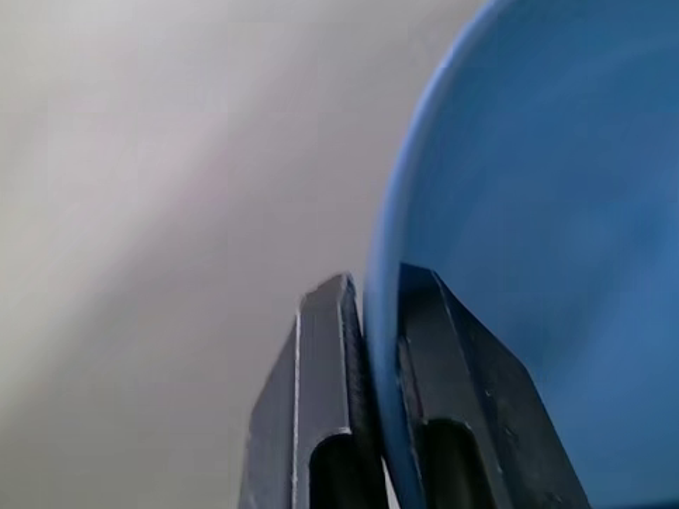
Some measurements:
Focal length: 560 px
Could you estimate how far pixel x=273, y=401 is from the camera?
approx. 2.8 inches
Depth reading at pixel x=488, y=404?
approx. 2.5 inches
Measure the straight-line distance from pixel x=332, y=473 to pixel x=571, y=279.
approx. 3.4 inches
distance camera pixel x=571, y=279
approx. 5.0 inches
